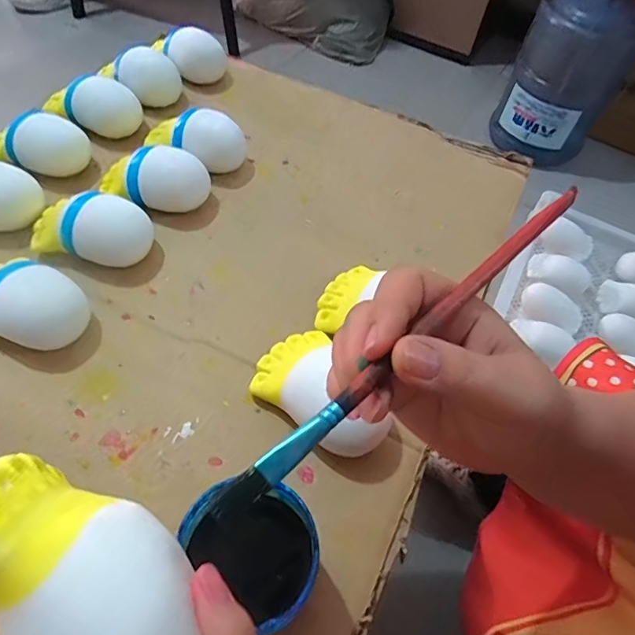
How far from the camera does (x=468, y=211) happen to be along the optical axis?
1.858ft

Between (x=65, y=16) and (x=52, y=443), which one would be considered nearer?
(x=52, y=443)

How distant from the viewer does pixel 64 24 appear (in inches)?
63.33

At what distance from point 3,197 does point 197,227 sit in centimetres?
19.1

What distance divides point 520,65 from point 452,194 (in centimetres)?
83.7

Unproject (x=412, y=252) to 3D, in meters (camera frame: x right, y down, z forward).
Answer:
(0.105, -0.071, 0.518)

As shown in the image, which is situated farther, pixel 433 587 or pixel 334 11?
pixel 334 11

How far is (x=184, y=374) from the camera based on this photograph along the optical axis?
16.41 inches

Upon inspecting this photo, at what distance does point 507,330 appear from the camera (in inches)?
7.98

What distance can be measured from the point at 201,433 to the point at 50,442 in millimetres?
117

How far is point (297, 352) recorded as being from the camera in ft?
1.346

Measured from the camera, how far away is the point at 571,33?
1.069 meters

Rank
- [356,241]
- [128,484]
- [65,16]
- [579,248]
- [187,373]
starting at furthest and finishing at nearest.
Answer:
1. [65,16]
2. [579,248]
3. [356,241]
4. [187,373]
5. [128,484]

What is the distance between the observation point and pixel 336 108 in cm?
66.1

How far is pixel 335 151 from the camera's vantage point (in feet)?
1.984

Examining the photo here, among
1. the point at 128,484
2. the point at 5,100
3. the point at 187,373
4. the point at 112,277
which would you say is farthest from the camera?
the point at 5,100

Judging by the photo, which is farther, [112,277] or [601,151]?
[601,151]

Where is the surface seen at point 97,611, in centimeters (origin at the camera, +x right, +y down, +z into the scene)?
(-7.4, 9.9, 15.8)

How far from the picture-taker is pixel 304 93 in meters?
0.683

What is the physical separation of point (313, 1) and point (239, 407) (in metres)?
1.526

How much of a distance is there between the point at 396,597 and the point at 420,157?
61.0cm

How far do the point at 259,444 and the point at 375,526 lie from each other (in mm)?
110

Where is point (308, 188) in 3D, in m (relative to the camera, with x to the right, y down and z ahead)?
(-0.012, -0.156, 0.564)
